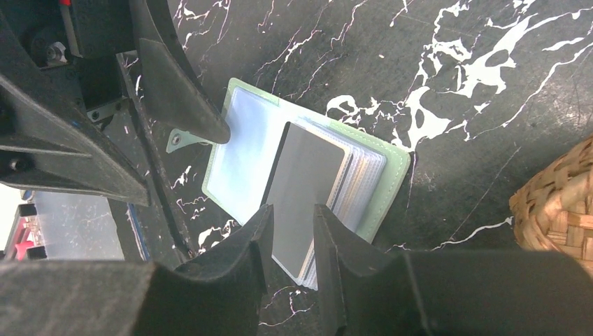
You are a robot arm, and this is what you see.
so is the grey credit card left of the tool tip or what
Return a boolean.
False

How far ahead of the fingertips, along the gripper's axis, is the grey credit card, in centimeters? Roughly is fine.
4 centimetres.

